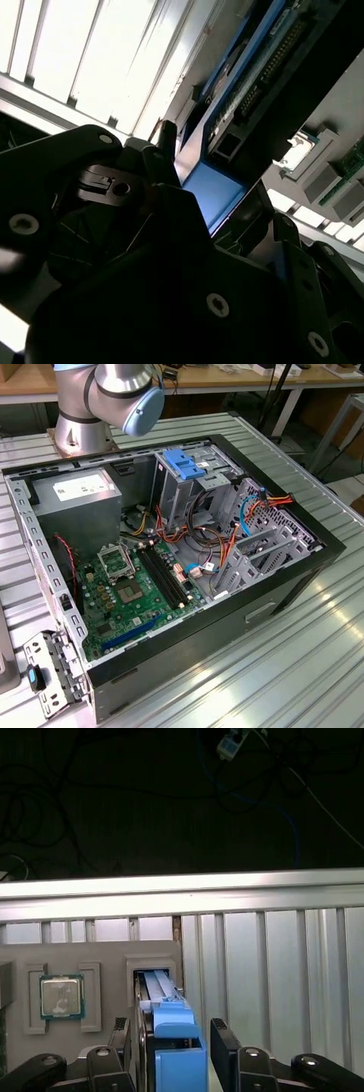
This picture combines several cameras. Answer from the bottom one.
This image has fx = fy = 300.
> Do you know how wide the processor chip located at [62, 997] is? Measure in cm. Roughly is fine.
around 4 centimeters
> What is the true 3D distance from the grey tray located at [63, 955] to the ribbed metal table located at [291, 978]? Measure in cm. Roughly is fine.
around 21 centimeters
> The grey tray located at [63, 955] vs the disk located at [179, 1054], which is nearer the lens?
the disk
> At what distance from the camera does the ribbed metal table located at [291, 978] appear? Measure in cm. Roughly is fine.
around 28 centimeters
